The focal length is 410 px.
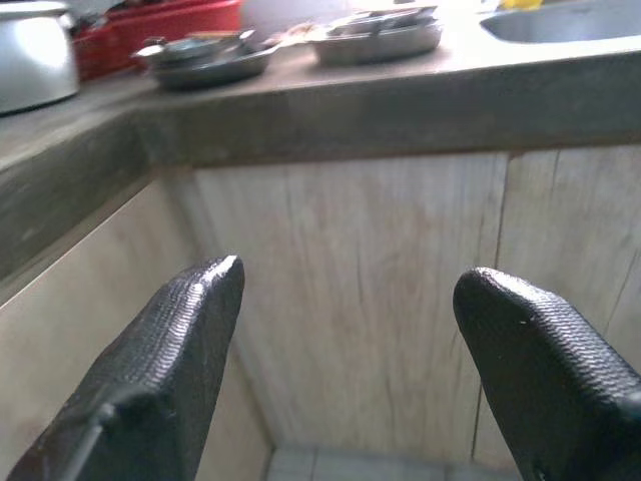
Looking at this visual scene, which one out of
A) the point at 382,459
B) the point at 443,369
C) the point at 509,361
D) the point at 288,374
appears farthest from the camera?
the point at 382,459

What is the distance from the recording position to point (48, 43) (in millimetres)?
574

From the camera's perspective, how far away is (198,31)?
74.7 cm

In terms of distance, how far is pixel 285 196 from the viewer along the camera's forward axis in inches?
21.26

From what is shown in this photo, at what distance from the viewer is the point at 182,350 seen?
0.206ft

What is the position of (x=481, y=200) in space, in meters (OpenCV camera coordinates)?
(0.187, -0.046, 0.481)

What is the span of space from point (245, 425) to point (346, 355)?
24.1 cm

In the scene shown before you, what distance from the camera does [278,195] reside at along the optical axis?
1.780 feet

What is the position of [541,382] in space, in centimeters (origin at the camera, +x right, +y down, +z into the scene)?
(3.7, 2.4, 6.9)

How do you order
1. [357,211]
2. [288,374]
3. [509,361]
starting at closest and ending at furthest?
[509,361], [357,211], [288,374]

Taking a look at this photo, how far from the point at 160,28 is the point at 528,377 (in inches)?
33.49

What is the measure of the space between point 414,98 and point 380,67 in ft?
0.235

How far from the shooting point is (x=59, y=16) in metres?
0.570

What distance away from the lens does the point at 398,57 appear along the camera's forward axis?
480 mm

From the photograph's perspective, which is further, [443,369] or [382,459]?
[382,459]

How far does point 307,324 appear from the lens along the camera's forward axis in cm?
67.7

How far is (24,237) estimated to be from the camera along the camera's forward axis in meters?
0.357

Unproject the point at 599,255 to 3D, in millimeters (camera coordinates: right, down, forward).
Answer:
(332, 18, 487)

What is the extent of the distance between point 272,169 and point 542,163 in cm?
31.1

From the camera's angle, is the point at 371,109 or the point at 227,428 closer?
the point at 371,109

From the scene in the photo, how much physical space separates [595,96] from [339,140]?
0.252 metres

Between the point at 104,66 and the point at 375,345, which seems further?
the point at 104,66

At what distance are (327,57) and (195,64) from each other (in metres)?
0.165
